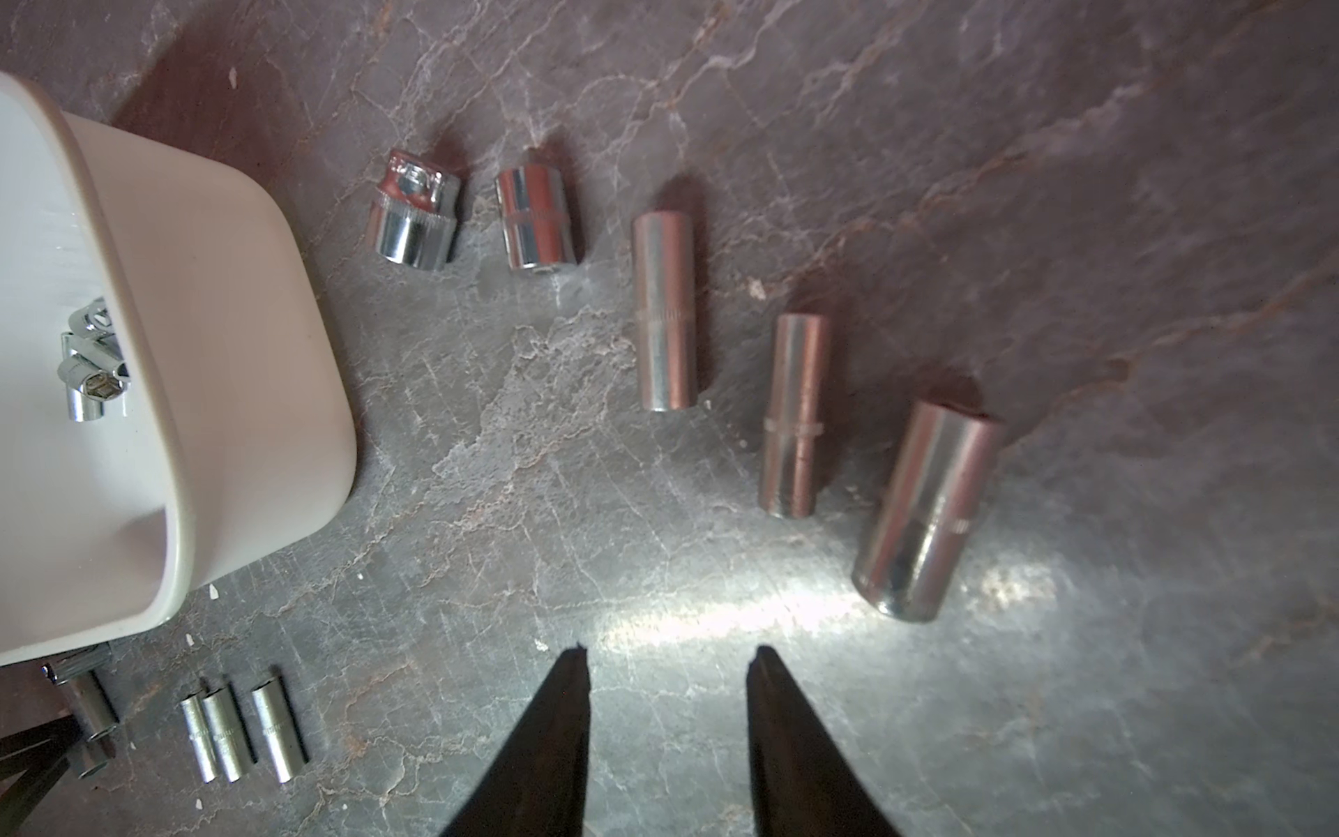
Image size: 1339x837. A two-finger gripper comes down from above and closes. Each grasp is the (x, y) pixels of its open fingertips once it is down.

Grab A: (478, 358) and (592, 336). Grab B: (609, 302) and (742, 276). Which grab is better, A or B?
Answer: B

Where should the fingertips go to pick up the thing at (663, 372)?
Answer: [[612, 319], [739, 311]]

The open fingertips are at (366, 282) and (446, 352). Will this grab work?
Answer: No

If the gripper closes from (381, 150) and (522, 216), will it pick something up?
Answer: No

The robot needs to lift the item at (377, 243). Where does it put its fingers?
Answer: [[416, 304], [445, 116]]

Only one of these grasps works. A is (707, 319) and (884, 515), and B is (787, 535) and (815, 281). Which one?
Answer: B

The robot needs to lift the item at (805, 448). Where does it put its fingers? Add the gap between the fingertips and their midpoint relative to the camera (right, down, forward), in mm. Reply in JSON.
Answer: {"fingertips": [[712, 472], [896, 342]], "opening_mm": 57, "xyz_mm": [36, 0, 124]}

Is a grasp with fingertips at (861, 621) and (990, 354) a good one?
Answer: Yes

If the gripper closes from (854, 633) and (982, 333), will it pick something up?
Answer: Yes

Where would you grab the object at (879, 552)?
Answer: [[833, 469], [1016, 533]]

